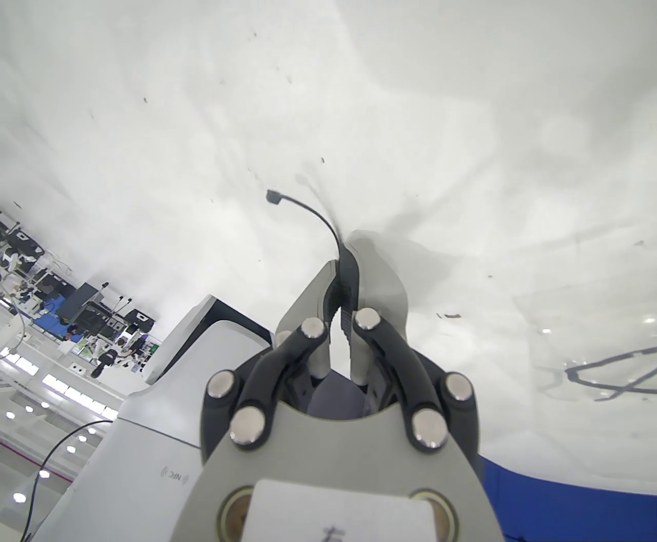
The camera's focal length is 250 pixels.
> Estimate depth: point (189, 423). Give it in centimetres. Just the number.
34.9
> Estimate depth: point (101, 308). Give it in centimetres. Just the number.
354.9
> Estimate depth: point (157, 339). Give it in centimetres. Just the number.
441.8
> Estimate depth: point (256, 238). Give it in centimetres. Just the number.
13.6
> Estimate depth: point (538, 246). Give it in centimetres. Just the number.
7.7
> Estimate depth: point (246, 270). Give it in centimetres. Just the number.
17.2
